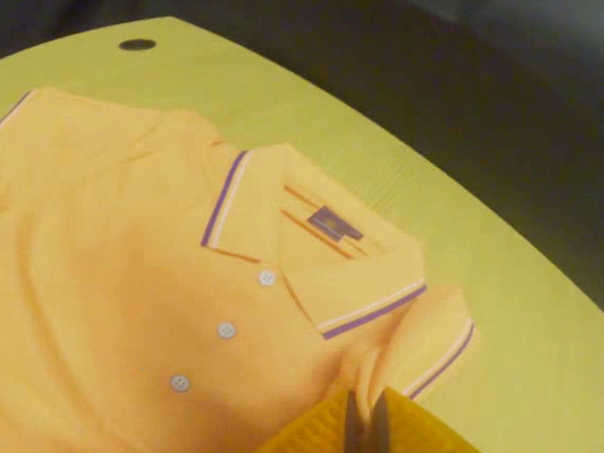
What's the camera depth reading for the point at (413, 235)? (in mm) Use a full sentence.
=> The camera sees the point at (413, 235) at a depth of 288 millimeters.
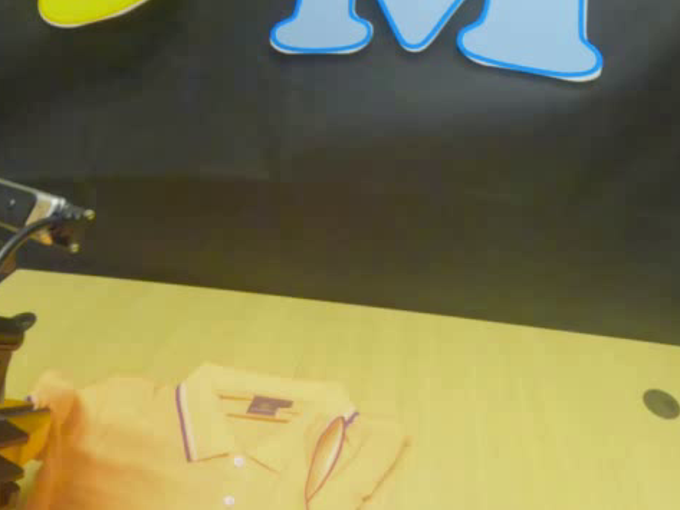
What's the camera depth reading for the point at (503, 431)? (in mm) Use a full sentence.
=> The camera sees the point at (503, 431) at a depth of 391 millimeters.
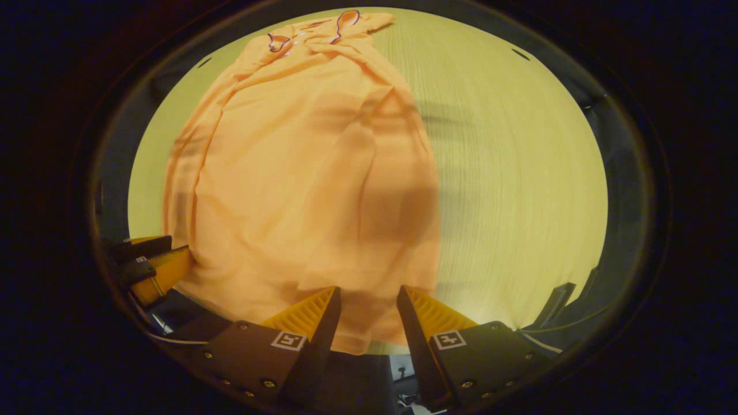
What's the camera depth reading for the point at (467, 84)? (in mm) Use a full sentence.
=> The camera sees the point at (467, 84) at a depth of 120 millimeters.
